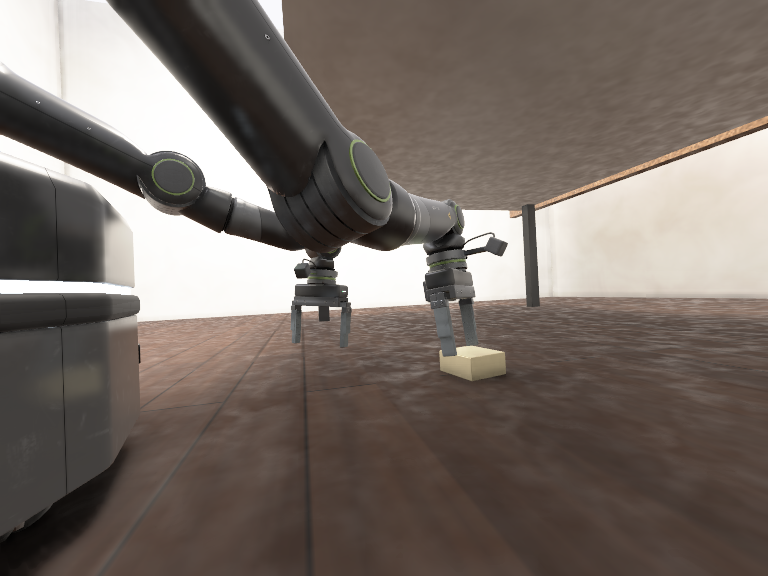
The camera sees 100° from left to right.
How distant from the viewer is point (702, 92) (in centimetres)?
95.1

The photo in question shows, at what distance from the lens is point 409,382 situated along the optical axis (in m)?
0.552

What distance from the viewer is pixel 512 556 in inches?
7.45

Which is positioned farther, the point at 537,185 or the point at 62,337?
the point at 537,185

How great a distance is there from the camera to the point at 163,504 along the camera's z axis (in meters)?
0.253

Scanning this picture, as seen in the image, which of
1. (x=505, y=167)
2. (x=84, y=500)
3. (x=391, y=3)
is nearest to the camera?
(x=84, y=500)

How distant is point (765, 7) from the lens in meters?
0.656

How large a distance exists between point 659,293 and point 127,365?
10.822 feet

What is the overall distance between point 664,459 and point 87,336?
478 millimetres

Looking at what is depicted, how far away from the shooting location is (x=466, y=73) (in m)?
0.816

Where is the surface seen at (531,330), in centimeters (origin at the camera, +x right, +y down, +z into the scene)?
(50.2, 14.5, 109.5)

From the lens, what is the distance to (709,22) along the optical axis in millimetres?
688

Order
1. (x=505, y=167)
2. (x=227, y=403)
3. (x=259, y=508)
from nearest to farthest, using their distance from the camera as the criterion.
(x=259, y=508) → (x=227, y=403) → (x=505, y=167)

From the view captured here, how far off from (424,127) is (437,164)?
343mm

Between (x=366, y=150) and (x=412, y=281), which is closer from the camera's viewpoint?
(x=366, y=150)

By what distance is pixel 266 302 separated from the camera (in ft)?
9.424

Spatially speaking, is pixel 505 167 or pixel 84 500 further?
pixel 505 167

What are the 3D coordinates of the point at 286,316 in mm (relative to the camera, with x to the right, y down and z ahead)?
(-731, 214, 2409)

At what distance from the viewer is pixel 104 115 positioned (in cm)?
259.6

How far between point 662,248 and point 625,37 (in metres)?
2.434

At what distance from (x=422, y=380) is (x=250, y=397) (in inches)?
11.19

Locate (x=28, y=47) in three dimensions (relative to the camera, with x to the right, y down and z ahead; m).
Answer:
(-2.467, -1.669, 2.231)

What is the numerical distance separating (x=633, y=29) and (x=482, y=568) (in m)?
1.010
